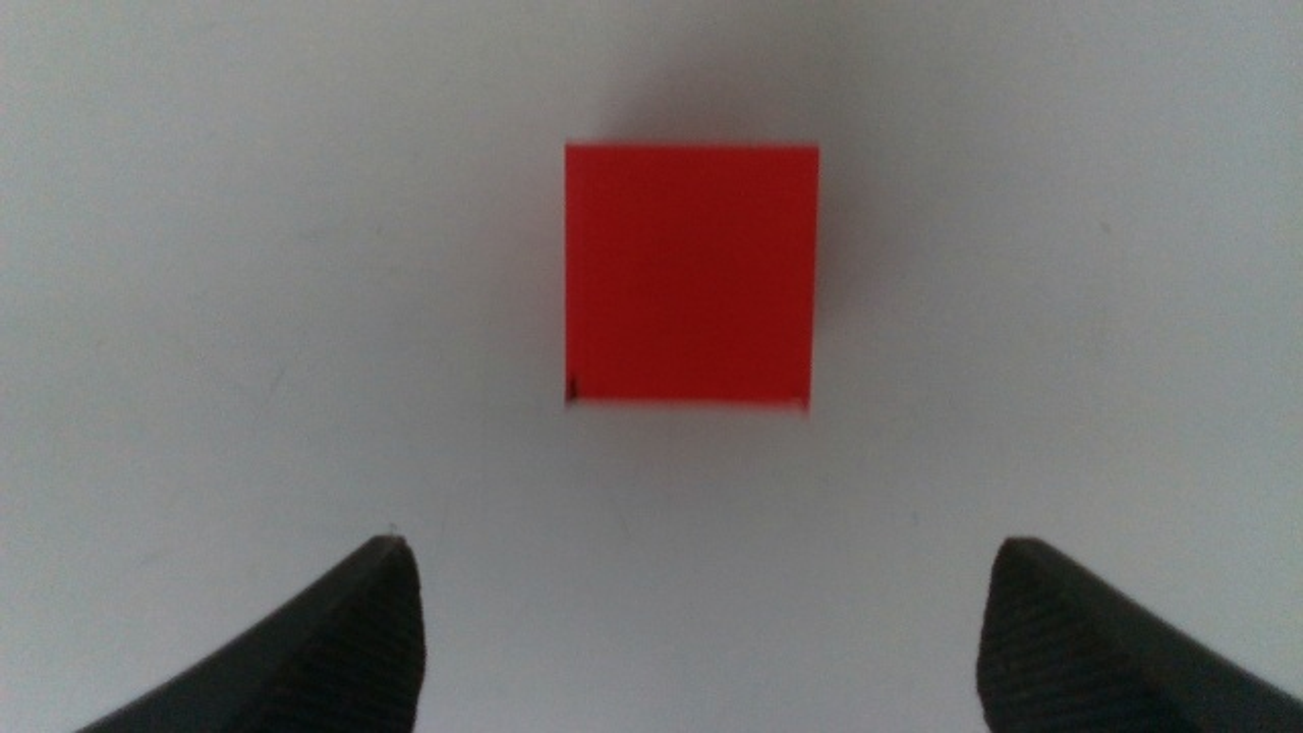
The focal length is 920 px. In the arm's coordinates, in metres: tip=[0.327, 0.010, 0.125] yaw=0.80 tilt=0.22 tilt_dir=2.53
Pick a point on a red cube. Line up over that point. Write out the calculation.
Red cube: pixel (689, 214)
Spot straight below the gripper: (696, 422)
Offset right in the picture ≈ -0.003 m
Offset up in the picture ≈ 0.052 m
Picture right, in the arm's axes = (cos(yaw), sin(yaw)) = (cos(0.80), sin(0.80)) = (0.697, 0.717)
Picture up, in the arm's axes = (-sin(yaw), cos(yaw)) = (-0.717, 0.697)
Move = offset right · picture right + offset up · picture up = -0.003 · (0.697, 0.717) + 0.052 · (-0.717, 0.697) = (-0.039, 0.034) m
Goal = tip + move = (0.327, 0.010) + (-0.039, 0.034) = (0.288, 0.044) m
Distance to move = √((-0.039)² + 0.034²) = 0.052 m
Lined up before the move (within 0.02 m)? 0.052 ≥ 0.02, so no
